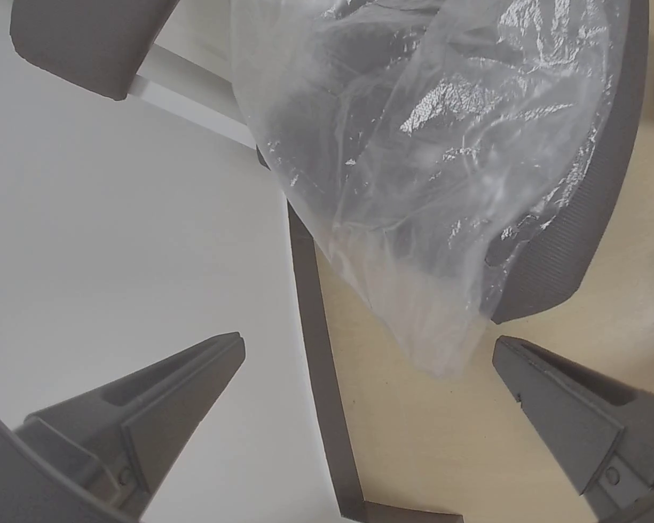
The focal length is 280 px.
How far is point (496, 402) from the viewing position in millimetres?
475

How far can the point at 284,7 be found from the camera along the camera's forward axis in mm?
168

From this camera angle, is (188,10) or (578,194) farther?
(188,10)

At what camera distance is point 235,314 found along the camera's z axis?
25.59 inches

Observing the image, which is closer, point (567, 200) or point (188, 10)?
point (567, 200)

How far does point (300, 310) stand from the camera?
30.68 inches

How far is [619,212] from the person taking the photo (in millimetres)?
321

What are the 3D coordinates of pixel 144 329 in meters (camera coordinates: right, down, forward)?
(-0.353, 0.143, 0.500)

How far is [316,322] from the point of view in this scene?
802 mm

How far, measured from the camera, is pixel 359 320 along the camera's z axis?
743 mm

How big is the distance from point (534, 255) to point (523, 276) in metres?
0.01

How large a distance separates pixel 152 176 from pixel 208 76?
0.27 meters

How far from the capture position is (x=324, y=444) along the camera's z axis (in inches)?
26.56

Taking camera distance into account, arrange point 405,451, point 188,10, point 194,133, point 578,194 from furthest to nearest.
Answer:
point 194,133 → point 405,451 → point 188,10 → point 578,194

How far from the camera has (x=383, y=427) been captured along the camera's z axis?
0.66 m

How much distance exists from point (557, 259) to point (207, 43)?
25.92 inches

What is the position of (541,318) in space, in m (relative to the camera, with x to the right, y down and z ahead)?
(0.390, 0.125, 0.426)

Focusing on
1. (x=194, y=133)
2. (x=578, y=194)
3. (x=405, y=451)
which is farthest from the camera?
(x=194, y=133)

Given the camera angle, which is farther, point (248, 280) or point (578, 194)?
point (248, 280)

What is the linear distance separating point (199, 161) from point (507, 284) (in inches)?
30.66

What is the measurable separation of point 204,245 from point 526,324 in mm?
712

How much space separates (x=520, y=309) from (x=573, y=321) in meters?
0.45

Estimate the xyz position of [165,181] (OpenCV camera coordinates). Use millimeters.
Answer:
(-399, -177, 613)
